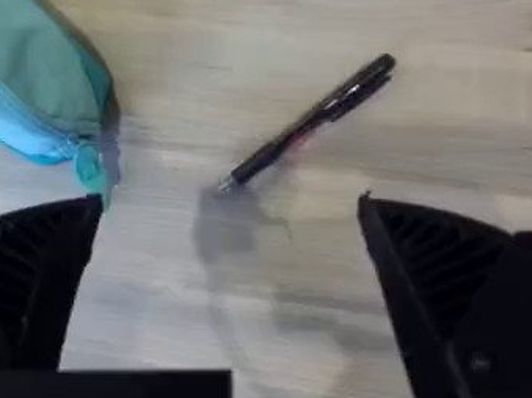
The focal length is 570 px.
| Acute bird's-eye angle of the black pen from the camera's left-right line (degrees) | 38 deg |
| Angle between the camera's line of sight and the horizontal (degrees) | 86 deg |
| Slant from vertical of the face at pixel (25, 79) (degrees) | 30 deg |
